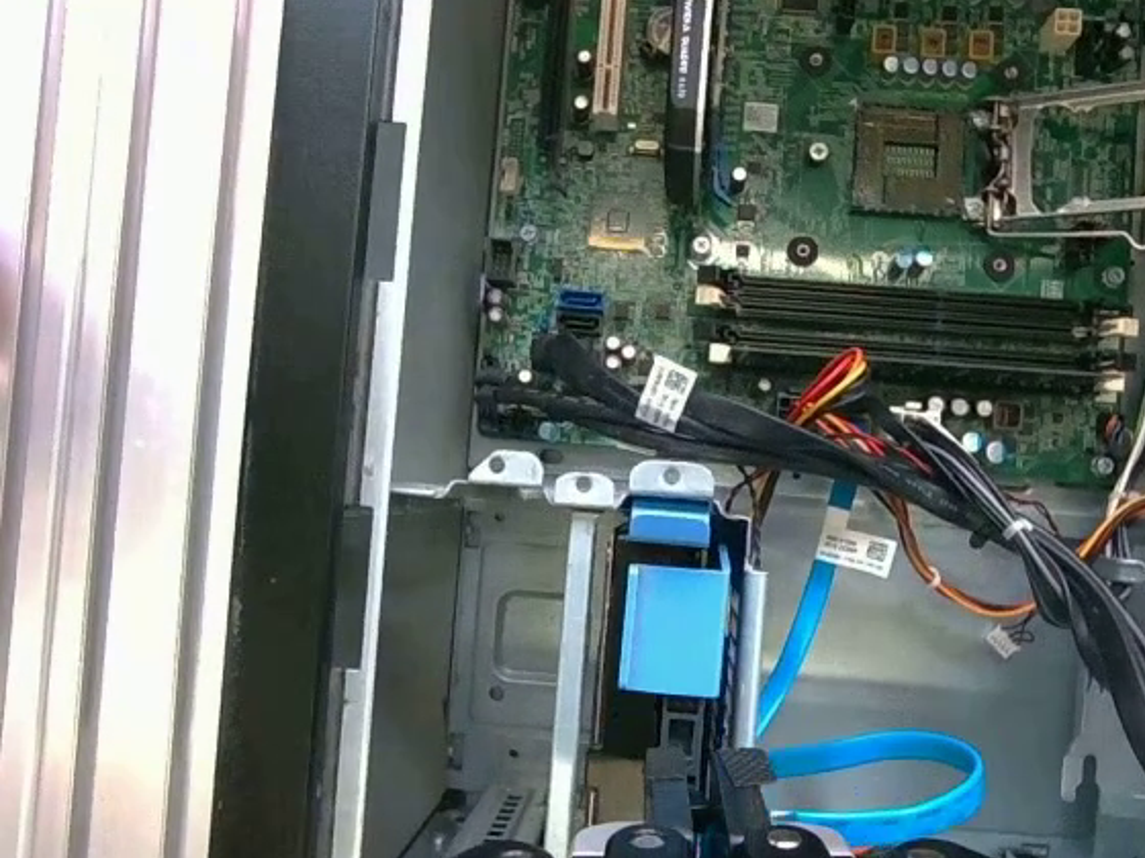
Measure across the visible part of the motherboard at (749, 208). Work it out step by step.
Real span ≈ 22.8 cm
Endpoints: (496, 193), (1112, 231)
Span in the image = sqrt((1112 - 496)^2 + (231 - 193)^2) = 617 px
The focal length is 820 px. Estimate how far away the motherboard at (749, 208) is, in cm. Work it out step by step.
Depth = focal length * real span / span in the image = 820 * 22.8 / 617 = 30.3 cm
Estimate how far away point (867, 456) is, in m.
0.245
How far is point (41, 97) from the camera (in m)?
0.337
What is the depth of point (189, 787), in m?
0.329
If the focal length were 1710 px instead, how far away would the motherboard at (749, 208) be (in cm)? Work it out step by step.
Depth = focal length * real span / span in the image = 1710 * 22.8 / 617 = 63.2 cm
